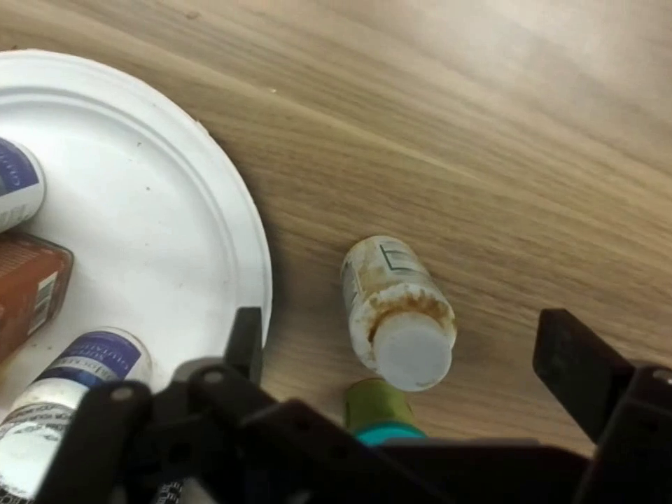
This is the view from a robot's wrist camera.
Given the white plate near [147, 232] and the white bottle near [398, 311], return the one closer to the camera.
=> The white bottle
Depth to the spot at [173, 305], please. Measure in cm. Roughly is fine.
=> Approx. 27 cm
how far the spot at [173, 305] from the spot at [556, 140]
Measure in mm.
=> Approx. 212 mm
